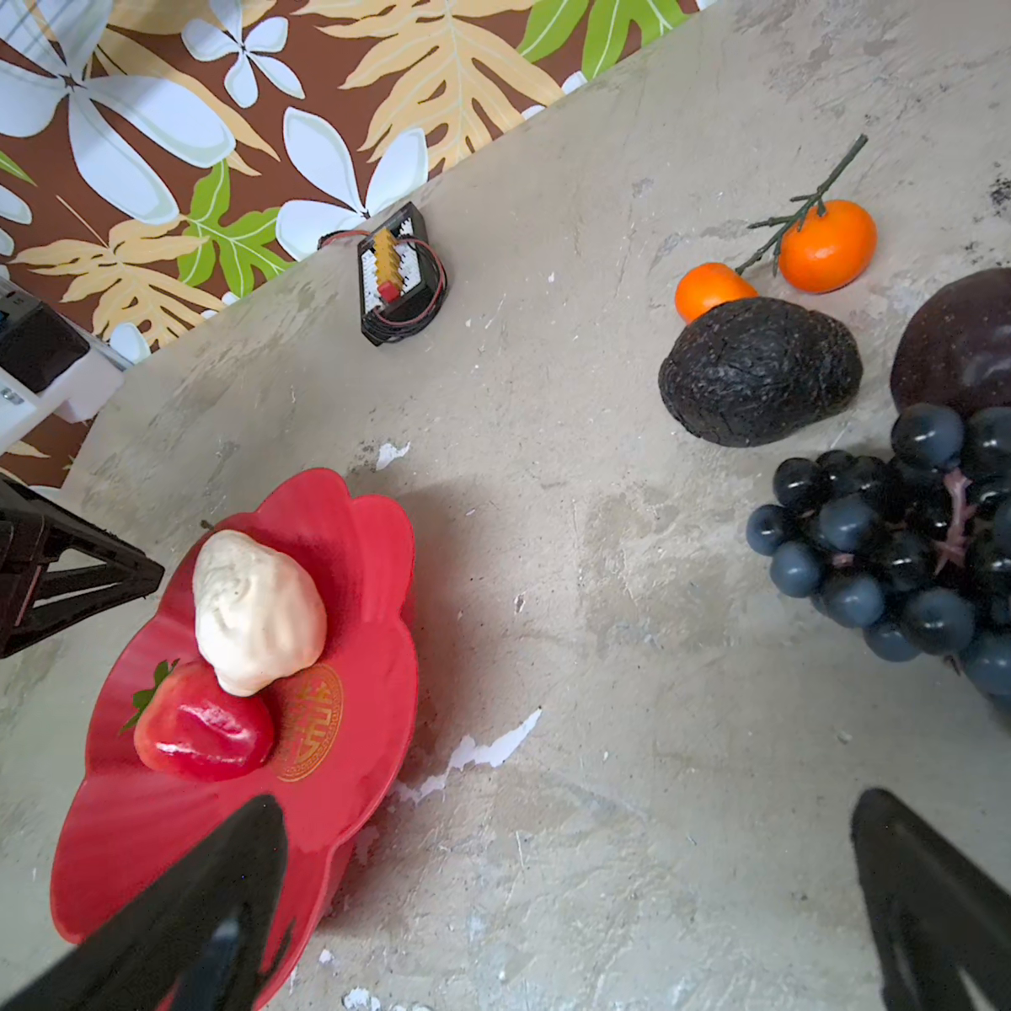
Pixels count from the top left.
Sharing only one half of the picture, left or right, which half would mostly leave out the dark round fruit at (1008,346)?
left
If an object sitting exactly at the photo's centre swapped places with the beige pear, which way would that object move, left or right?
left
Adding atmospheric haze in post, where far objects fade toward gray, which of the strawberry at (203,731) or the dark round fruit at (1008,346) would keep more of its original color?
the dark round fruit
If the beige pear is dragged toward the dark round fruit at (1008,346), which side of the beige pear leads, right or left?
right
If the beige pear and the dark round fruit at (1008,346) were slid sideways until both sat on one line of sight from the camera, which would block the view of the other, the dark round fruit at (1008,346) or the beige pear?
the dark round fruit
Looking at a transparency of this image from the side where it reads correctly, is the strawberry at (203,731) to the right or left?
left
